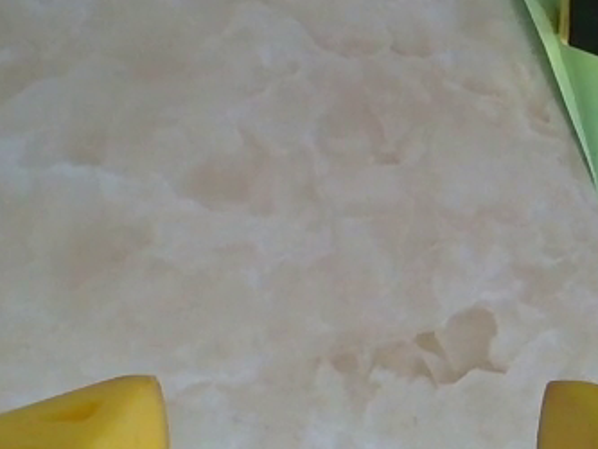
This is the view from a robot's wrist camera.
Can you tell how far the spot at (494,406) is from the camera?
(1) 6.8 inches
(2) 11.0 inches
2
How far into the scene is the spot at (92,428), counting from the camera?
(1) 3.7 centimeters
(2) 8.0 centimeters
2
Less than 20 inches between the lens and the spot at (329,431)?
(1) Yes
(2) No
1
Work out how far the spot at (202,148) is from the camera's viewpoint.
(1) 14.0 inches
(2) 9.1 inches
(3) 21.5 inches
2
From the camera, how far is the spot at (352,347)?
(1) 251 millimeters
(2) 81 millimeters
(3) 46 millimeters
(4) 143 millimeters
1
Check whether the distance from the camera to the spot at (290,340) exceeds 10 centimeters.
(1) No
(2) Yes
2
